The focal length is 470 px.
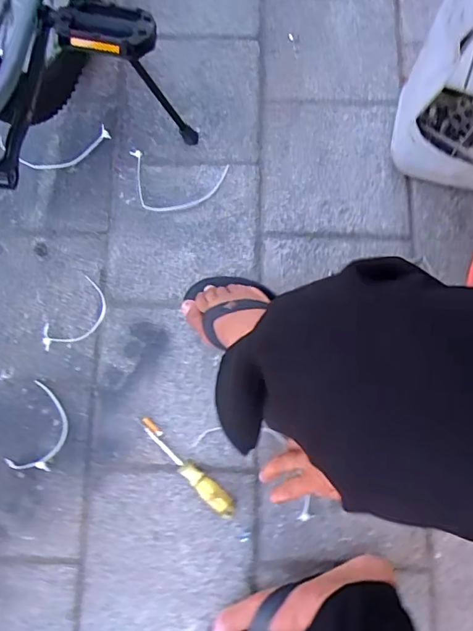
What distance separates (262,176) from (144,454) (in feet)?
1.583

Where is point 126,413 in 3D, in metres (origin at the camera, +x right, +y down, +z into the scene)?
(-0.166, 0.149, 0.719)

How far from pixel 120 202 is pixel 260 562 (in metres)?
0.595

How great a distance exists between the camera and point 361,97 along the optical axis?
0.823 metres

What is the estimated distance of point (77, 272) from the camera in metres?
0.762

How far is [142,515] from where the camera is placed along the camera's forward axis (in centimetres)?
69.4

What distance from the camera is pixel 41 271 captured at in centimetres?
76.0

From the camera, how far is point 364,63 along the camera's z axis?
0.820 meters

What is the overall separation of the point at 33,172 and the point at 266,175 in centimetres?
38.8

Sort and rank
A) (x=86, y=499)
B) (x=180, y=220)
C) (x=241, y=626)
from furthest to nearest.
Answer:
(x=180, y=220) → (x=86, y=499) → (x=241, y=626)

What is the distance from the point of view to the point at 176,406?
2.379 ft

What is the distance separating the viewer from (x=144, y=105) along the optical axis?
2.675 feet

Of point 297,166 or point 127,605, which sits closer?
point 127,605

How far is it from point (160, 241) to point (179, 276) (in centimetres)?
6.7

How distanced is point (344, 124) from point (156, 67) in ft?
1.097

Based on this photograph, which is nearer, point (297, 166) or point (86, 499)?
point (86, 499)

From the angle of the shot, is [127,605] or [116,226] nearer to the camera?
[127,605]

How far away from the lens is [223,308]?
26.62 inches

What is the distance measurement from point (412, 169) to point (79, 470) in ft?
2.306

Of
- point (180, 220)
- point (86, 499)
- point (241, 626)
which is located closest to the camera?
point (241, 626)

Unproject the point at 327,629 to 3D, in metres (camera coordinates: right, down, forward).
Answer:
(0.108, 0.372, 0.562)

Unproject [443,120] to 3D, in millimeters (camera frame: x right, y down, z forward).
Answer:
(337, -319, 774)

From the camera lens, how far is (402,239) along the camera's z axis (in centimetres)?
78.0
